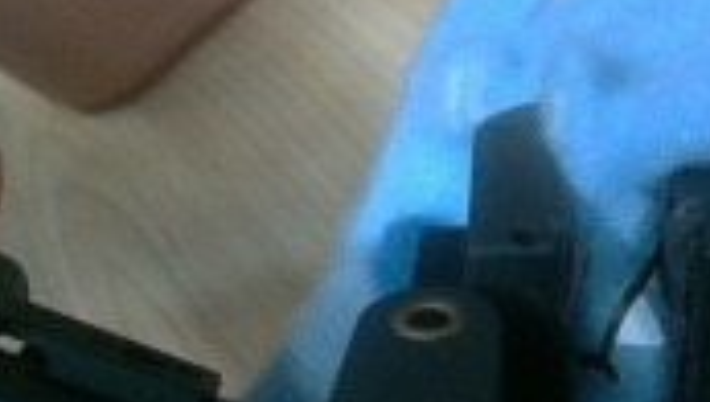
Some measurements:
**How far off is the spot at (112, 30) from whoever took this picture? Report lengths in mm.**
about 267 mm

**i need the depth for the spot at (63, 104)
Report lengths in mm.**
about 288 mm

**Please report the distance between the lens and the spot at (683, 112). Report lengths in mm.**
about 86 mm

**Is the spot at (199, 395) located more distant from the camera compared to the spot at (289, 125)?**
nope

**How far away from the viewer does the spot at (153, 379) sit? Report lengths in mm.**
about 93 mm

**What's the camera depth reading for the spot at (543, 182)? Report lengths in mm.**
about 84 mm

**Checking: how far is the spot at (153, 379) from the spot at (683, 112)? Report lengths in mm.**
about 59 mm

